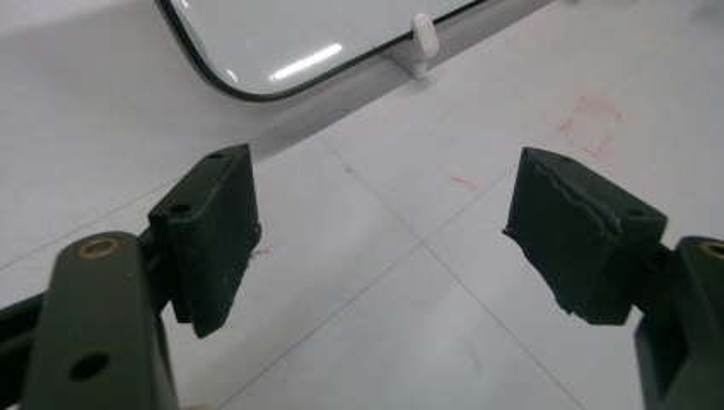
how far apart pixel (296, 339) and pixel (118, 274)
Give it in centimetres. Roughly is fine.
about 9 centimetres
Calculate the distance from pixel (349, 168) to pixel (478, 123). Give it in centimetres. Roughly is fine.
about 8 centimetres
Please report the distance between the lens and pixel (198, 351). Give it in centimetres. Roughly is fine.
about 13 centimetres
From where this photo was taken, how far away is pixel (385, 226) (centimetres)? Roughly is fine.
about 17 centimetres
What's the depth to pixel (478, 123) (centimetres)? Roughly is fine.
about 21 centimetres
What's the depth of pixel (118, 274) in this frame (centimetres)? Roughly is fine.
about 6 centimetres
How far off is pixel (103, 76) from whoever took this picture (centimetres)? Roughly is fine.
about 20 centimetres
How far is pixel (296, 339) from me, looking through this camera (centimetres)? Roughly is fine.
about 14 centimetres
